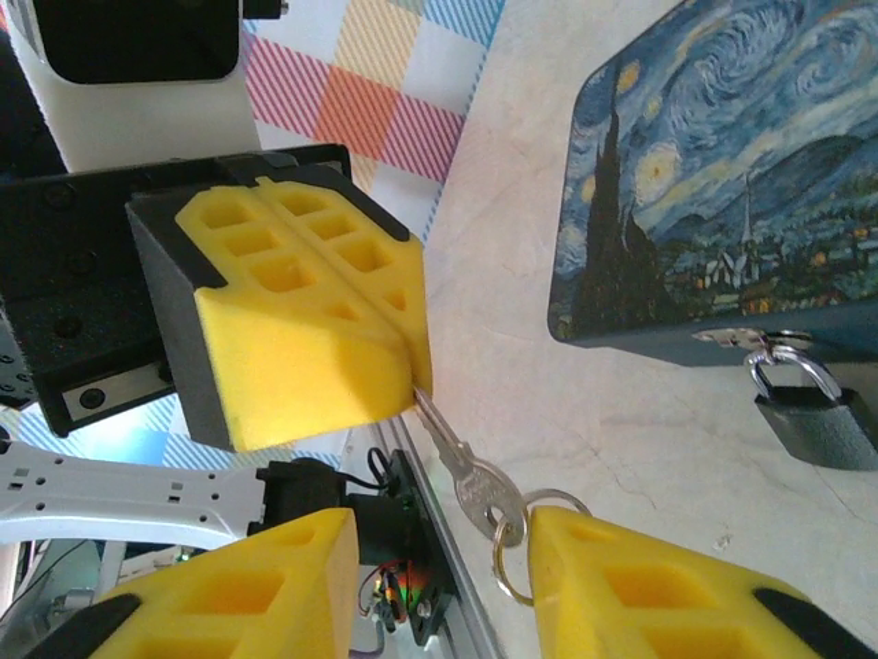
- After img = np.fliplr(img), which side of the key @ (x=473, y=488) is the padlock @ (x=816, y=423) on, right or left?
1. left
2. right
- 1
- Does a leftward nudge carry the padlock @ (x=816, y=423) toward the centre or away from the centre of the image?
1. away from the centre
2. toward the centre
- 2
